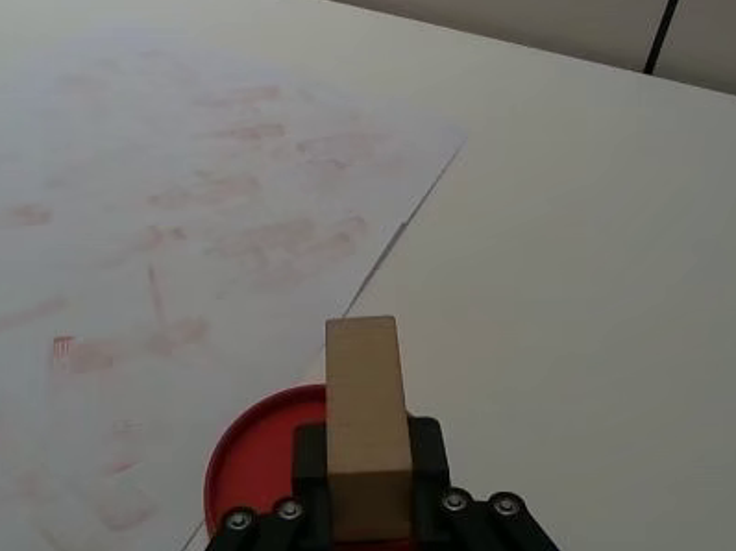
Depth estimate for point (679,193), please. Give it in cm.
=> 31
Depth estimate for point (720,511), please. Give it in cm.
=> 21
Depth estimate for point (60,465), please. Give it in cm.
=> 20
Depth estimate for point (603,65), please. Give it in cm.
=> 39
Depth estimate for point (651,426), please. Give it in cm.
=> 23
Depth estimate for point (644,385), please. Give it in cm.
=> 24
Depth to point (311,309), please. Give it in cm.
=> 25
